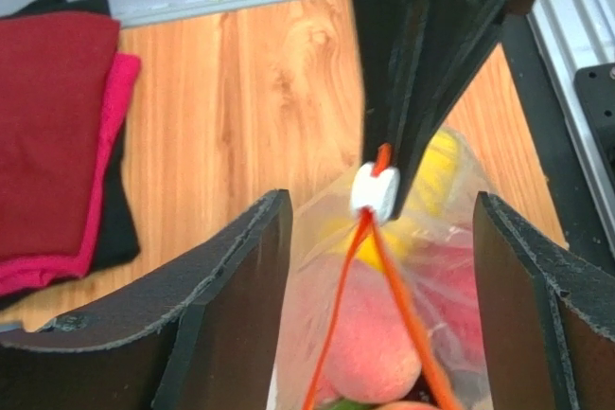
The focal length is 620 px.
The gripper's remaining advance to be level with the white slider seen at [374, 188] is 2 cm.
